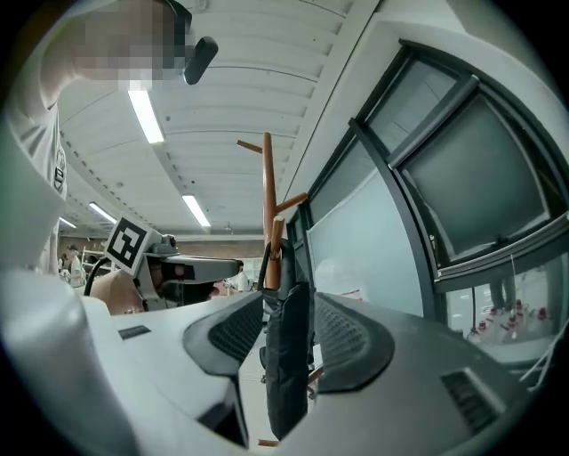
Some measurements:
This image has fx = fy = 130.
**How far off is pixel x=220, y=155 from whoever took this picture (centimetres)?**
approximately 169.1 cm

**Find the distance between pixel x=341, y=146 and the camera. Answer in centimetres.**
approximately 138.6 cm

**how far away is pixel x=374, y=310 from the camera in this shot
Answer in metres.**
approximately 0.066 m

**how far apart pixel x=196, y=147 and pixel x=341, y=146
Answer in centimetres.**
approximately 190.0 cm

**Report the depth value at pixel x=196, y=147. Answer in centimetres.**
approximately 147.9 cm

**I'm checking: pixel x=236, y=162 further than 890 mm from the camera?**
yes

